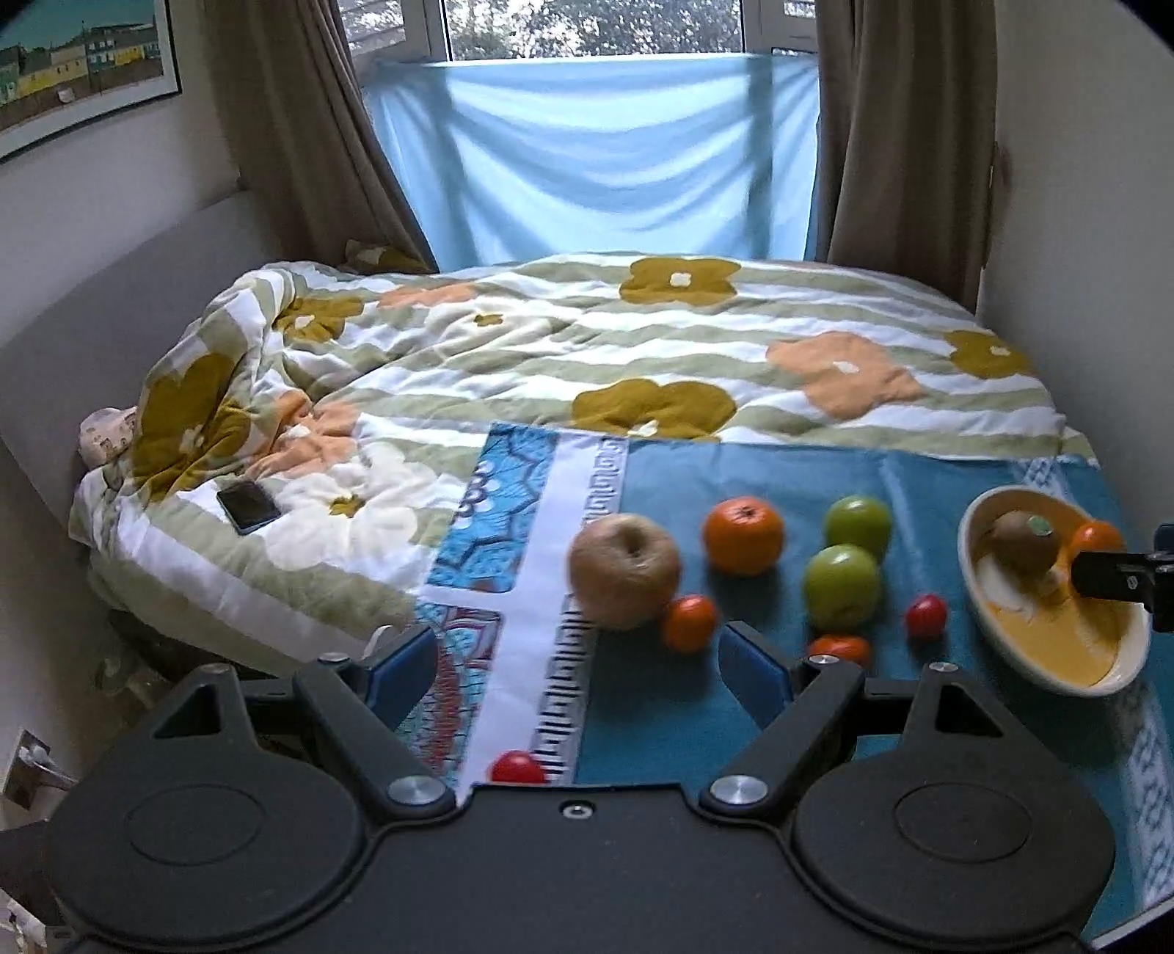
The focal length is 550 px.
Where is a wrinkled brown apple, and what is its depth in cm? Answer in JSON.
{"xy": [621, 561], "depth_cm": 31.2}
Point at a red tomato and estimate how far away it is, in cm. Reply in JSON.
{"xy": [515, 766], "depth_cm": 26.0}
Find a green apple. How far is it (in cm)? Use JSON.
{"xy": [841, 581], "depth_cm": 30.4}
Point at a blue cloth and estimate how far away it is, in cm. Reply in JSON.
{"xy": [519, 160], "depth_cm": 136.4}
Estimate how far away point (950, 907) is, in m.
0.034
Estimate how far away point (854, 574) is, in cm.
30.4
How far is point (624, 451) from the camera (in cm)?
47.3
